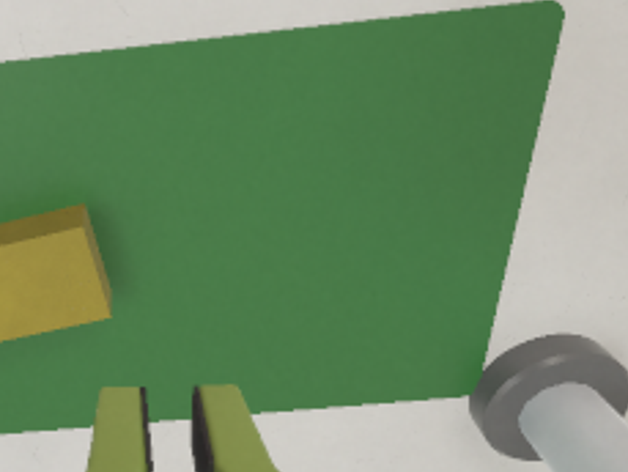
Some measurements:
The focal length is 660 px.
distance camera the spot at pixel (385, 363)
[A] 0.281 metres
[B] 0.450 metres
B
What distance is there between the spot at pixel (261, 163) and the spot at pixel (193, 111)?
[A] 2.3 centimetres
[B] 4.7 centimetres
B
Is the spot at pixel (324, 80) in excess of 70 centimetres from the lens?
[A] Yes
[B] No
B
